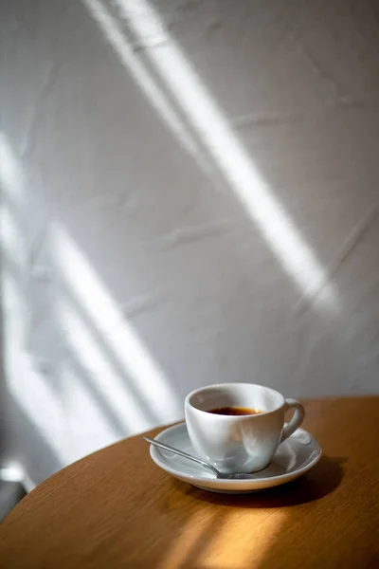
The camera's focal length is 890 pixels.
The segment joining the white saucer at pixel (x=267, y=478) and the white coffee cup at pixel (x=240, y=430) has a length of 1.7 in.
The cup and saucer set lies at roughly 28.9 in from the camera.
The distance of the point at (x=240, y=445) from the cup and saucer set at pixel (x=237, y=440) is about 0.2 in.
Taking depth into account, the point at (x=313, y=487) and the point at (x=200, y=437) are 4.0 in apart.
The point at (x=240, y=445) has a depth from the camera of 28.9 in.
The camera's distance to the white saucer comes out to 28.3 in.
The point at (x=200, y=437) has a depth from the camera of 29.6 in.
